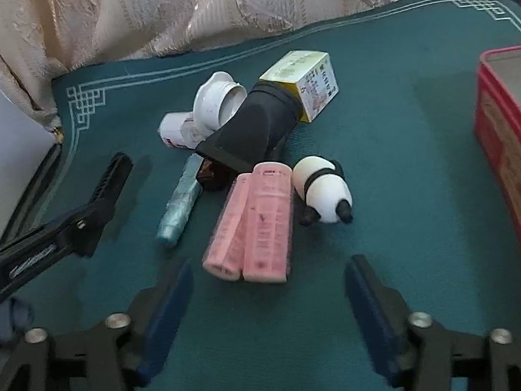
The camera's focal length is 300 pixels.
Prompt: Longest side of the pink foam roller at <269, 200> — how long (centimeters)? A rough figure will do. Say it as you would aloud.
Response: Seven centimetres

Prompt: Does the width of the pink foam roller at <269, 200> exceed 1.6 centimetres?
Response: Yes

